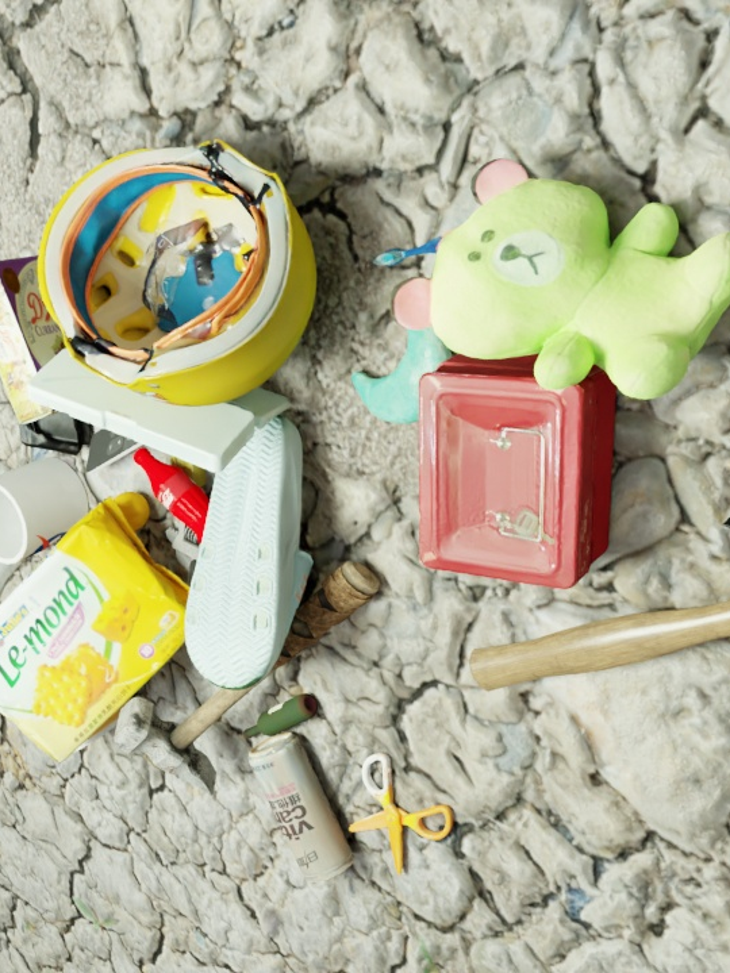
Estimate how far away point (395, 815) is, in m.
1.142
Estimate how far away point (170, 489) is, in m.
1.143
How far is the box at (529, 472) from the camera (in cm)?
91.2
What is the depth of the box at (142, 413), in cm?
107.4
